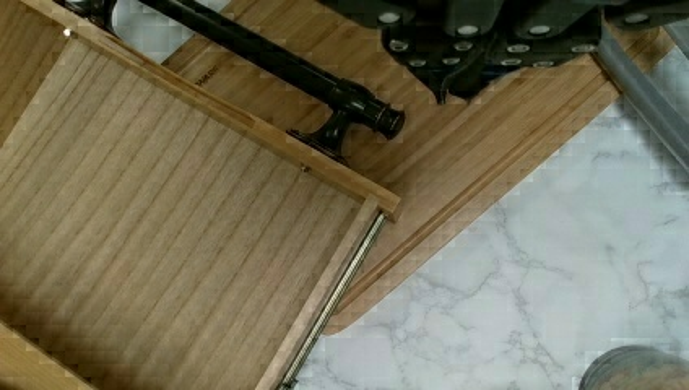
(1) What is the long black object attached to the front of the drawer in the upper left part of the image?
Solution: A bar handle
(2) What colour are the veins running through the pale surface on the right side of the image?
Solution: Grey
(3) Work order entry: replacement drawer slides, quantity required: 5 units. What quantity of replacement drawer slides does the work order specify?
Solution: 5 units
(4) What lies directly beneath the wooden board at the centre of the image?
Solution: A white marbled surface
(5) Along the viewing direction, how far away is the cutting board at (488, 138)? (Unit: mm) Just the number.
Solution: 427
